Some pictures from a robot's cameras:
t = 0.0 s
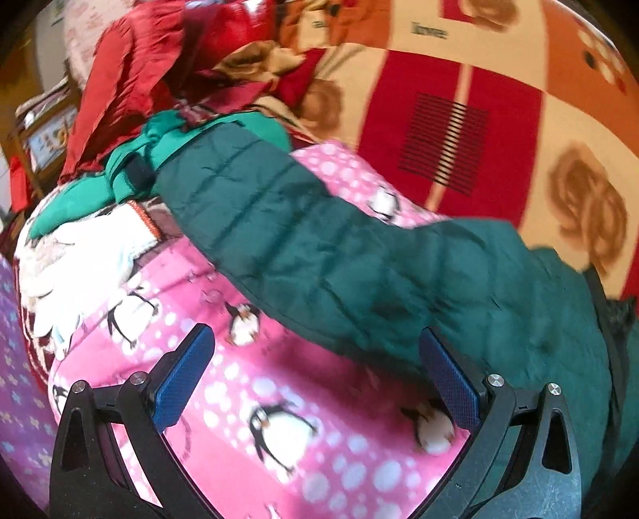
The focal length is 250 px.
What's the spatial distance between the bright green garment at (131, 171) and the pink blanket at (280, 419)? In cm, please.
Approximately 27.4 centimetres
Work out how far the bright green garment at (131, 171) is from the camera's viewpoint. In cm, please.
Approximately 19.5 centimetres
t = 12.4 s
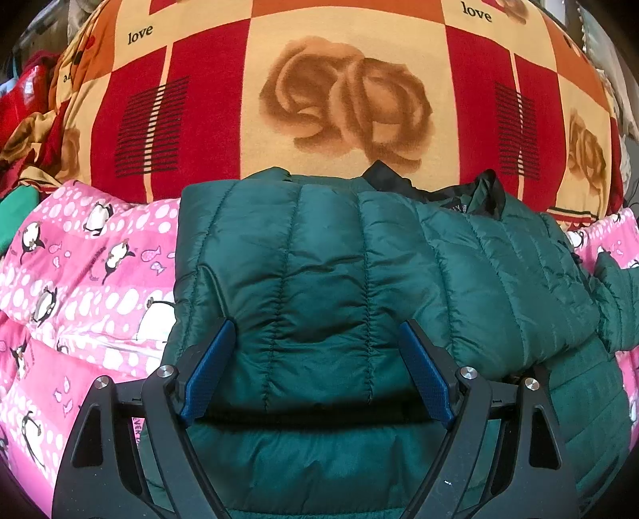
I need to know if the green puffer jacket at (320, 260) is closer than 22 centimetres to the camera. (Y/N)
Y
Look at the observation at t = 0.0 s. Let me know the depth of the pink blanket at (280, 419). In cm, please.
Approximately 15.1 centimetres
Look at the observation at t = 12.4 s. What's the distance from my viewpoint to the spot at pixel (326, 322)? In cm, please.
Approximately 11.0 centimetres
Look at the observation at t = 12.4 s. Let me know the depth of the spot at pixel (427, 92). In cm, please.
Approximately 22.2 centimetres
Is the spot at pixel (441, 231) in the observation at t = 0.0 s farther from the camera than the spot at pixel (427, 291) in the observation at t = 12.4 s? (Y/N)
Y
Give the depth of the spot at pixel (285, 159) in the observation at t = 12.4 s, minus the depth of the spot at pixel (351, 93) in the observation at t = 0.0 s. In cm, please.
-6.8 centimetres
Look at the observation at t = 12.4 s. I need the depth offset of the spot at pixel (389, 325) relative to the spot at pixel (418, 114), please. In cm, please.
Approximately -12.2 centimetres
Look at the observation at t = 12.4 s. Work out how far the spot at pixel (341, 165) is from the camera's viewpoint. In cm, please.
Approximately 25.3 centimetres
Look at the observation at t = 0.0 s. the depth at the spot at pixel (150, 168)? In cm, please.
Approximately 20.4 centimetres
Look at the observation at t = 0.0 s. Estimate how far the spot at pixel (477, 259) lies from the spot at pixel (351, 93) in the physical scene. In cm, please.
Approximately 31.6 centimetres
